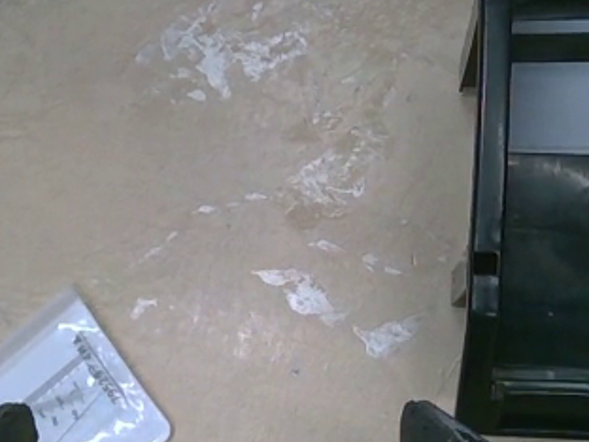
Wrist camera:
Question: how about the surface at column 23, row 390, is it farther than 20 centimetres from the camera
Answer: yep

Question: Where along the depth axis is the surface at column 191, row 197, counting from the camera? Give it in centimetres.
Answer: 32.9 centimetres

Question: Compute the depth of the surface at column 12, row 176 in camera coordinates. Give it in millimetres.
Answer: 344 millimetres

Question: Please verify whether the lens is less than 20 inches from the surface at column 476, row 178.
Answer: yep

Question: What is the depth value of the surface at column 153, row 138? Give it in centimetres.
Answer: 33.7 centimetres

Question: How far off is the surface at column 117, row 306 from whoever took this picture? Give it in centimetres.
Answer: 32.4 centimetres

